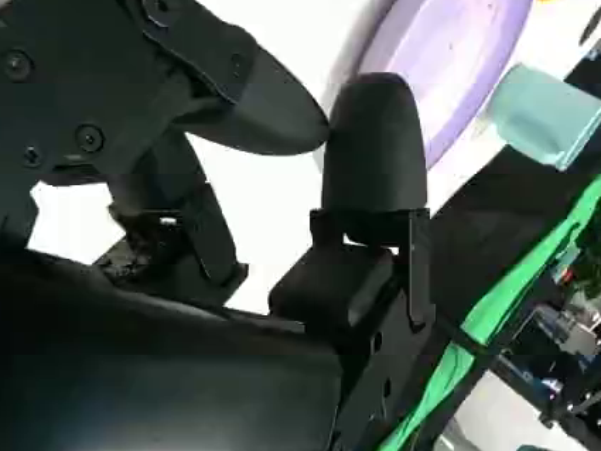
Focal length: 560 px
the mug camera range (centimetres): 50.5
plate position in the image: (465, 21)
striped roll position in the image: Not in the image.
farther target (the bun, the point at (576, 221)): No bun in view.
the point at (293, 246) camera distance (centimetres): 38.9
